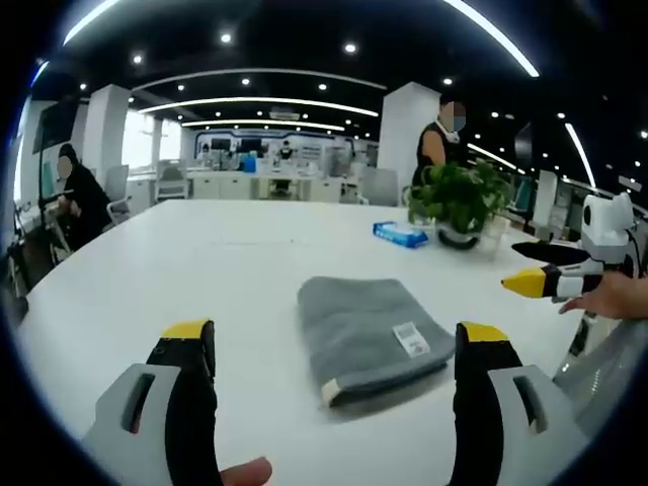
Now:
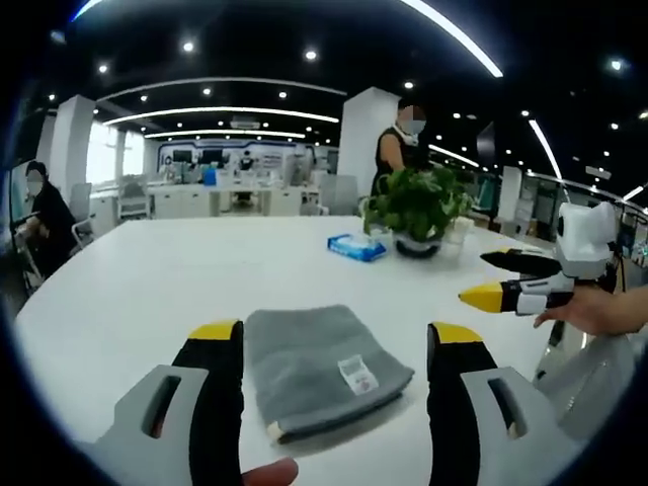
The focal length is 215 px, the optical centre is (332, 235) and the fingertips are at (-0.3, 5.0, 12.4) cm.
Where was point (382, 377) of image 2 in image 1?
[432, 344]
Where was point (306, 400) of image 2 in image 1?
[364, 359]
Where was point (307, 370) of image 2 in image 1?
[364, 332]
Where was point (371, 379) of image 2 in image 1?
[423, 344]
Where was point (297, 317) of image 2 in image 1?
[354, 285]
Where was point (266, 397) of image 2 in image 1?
[322, 358]
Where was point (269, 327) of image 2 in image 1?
[327, 292]
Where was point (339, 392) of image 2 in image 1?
[395, 353]
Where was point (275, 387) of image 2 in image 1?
[332, 347]
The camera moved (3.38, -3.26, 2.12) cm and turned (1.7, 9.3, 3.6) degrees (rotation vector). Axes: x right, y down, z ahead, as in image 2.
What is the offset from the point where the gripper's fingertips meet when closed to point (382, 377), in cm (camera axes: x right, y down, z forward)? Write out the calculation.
Same point in image 1: (432, 344)
Lens distortion: too large to triangulate
Estimated depth ≈ 19.4 cm
Right of the camera ≈ 5.4 cm
Down from the camera ≈ 15.6 cm
Offset = (right, down, depth) - fingertips = (5.4, 15.6, 19.4) - (-0.3, 5.0, 12.4) = (5.7, 10.6, 7.0) cm
Is that point where the fingertips would close? no
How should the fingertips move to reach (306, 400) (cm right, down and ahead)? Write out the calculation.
Same point in image 1: (364, 359)
Lens distortion: too large to triangulate
Estimated depth ≈ 15.6 cm
Right of the camera ≈ -2.5 cm
Down from the camera ≈ 15.4 cm
Offset = (right, down, depth) - fingertips = (-2.5, 15.4, 15.6) - (-0.3, 5.0, 12.4) = (-2.2, 10.4, 3.2) cm
Is that point where the fingertips would close? no
